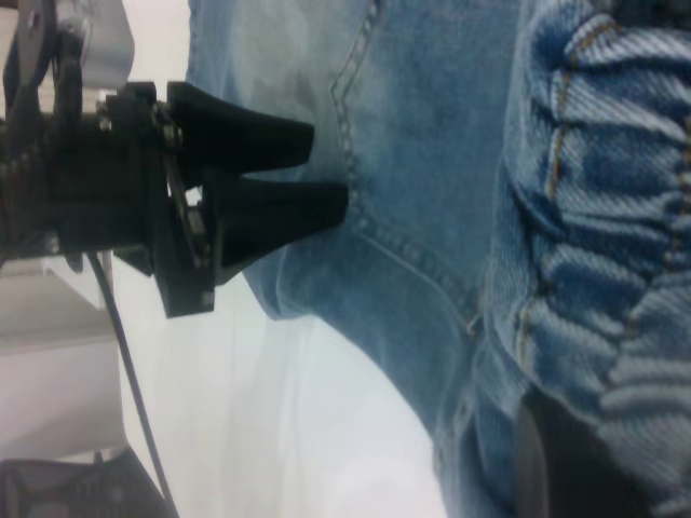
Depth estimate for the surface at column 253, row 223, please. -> Close to 10.8 in.
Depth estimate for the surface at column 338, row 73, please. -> Close to 12.0 in.
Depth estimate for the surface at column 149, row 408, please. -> Close to 32.1 in.
